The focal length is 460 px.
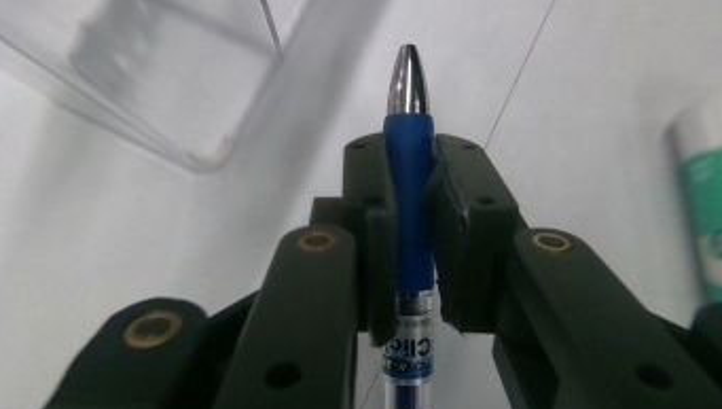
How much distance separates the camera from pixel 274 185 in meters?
0.14

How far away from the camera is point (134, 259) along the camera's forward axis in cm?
13.3

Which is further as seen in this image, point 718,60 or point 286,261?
point 718,60

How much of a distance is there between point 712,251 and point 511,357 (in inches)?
3.23

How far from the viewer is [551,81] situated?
5.60 inches

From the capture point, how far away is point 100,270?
13.3 centimetres

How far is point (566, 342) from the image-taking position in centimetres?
5.8

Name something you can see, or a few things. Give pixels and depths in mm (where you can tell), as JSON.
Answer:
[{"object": "blue pen", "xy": [411, 176], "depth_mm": 102}, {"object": "clear plastic box", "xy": [193, 60]}]

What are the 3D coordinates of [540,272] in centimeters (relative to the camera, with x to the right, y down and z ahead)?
(2.8, 1.1, 7.0)

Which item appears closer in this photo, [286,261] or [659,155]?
[286,261]

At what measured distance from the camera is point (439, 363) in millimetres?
127

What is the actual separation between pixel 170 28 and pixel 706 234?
16.8cm

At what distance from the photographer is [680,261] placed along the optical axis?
13.2cm

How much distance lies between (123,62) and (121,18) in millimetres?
15

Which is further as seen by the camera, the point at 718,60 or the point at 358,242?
the point at 718,60

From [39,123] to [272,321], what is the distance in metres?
0.12

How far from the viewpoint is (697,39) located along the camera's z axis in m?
0.14

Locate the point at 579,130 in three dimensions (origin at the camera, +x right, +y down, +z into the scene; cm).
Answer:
(6.7, -2.3, 13.9)
